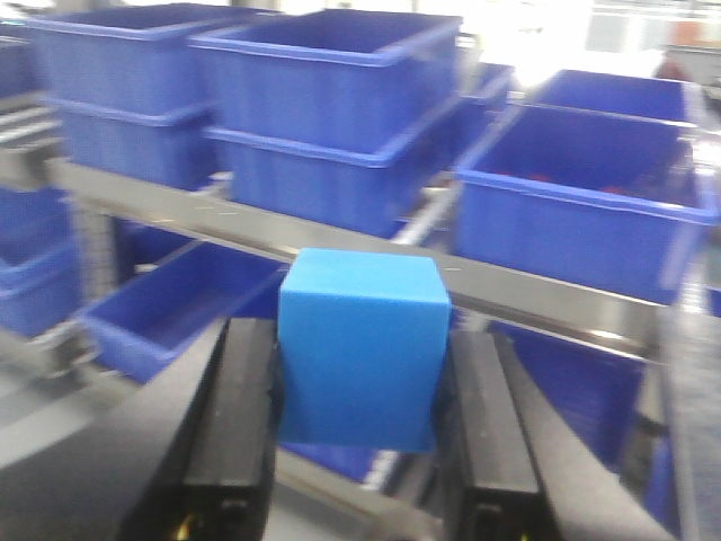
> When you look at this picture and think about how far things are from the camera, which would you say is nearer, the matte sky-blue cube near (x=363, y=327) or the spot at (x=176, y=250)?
the matte sky-blue cube near (x=363, y=327)
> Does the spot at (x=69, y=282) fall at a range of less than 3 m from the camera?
yes
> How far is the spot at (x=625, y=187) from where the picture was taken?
1.25 m
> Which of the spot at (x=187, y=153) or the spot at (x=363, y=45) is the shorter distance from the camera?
the spot at (x=187, y=153)
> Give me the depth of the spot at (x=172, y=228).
1.23 m
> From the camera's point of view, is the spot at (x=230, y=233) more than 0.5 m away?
yes
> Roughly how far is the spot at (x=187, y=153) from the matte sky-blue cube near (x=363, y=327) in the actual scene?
1.09 m
